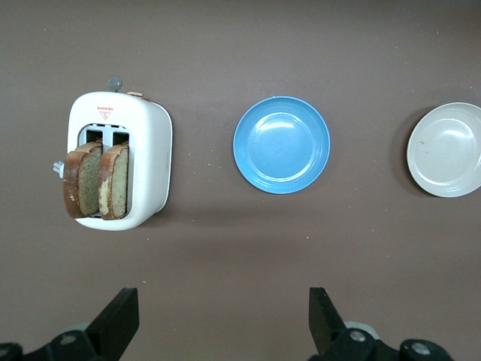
(1) In your own frame, how far and which ways do you need to move to touch the slice located at (x=80, y=168)?
Solution: Move the gripper 21.2 centimeters to the left, 6.2 centimeters up and 23.7 centimeters forward.
